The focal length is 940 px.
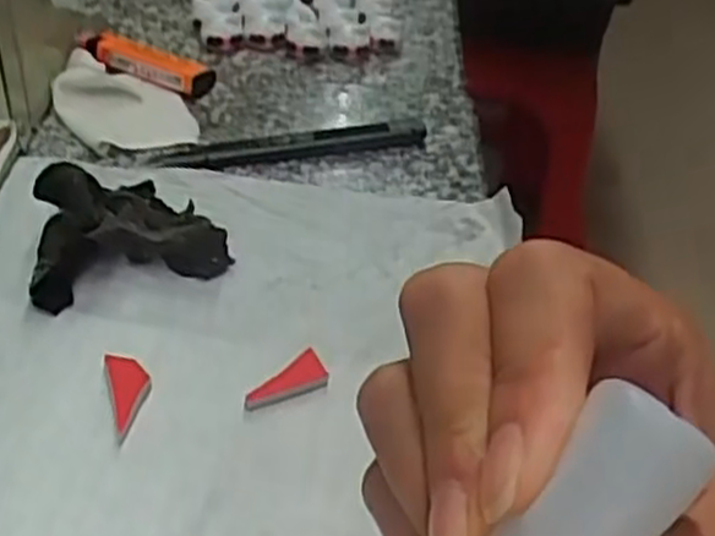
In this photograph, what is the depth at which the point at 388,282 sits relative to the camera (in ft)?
1.347

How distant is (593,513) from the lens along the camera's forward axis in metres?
0.128

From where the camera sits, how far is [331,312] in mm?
393

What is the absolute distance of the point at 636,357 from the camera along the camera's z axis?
0.531 ft

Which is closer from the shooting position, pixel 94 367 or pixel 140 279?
pixel 94 367

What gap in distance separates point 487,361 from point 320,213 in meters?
0.296

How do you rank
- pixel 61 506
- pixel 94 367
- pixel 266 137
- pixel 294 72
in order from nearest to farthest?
1. pixel 61 506
2. pixel 94 367
3. pixel 266 137
4. pixel 294 72

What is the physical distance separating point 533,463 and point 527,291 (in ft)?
0.093

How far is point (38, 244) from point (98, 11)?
259mm

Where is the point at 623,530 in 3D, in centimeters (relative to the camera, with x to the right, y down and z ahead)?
(3.6, 3.5, 12.7)

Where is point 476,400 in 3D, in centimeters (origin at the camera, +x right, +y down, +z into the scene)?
(1.9, 2.1, 14.9)

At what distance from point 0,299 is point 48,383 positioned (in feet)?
0.181

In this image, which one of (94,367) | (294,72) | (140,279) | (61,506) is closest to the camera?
(61,506)

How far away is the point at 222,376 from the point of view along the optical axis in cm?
35.7

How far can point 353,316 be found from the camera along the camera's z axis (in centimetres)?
39.2

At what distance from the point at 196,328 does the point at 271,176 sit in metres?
0.115

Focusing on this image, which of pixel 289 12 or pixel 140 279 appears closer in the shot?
pixel 140 279

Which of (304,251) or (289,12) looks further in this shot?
(289,12)

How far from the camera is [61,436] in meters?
0.331

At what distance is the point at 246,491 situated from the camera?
1.042 ft

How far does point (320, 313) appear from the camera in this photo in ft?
1.289

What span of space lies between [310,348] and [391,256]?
77 mm

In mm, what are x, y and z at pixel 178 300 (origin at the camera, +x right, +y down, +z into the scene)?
(-75, 14, 392)
